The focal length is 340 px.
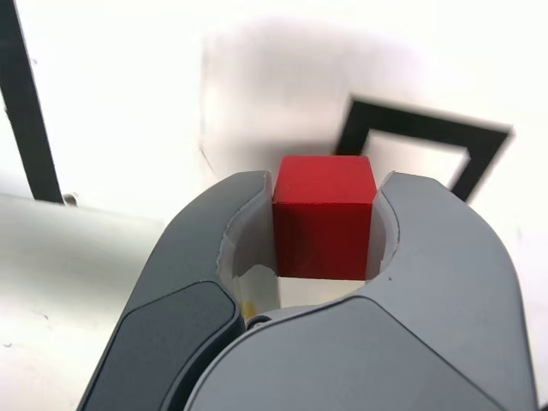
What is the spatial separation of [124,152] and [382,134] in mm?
155

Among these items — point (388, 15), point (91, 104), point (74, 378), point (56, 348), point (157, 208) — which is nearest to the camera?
point (388, 15)

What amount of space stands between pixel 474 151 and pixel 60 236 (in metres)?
0.288

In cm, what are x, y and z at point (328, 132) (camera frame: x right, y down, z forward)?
(3.3, -4.3, 19.3)

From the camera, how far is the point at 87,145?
202mm

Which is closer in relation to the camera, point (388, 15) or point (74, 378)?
point (388, 15)

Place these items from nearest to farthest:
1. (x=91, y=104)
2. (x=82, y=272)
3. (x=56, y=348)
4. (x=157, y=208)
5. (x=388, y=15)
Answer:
1. (x=388, y=15)
2. (x=91, y=104)
3. (x=157, y=208)
4. (x=82, y=272)
5. (x=56, y=348)

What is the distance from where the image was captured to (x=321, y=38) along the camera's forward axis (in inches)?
6.48

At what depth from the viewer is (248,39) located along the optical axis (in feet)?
0.544

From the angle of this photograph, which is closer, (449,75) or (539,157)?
(449,75)

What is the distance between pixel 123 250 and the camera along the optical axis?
0.252 meters

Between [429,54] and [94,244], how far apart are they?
25.1 cm

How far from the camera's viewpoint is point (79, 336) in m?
0.321

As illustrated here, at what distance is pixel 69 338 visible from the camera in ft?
1.065

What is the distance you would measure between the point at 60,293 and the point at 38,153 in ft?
0.453

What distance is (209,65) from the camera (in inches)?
6.83

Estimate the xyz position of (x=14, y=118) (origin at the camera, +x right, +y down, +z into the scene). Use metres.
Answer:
(-0.150, -0.051, 0.193)

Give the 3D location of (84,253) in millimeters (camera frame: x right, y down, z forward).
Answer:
(-144, 37, 256)

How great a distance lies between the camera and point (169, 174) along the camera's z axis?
0.212 m

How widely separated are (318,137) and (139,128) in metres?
0.105

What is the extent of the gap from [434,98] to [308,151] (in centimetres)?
7.4

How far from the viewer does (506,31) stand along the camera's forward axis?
0.526ft

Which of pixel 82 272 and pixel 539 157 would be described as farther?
pixel 82 272
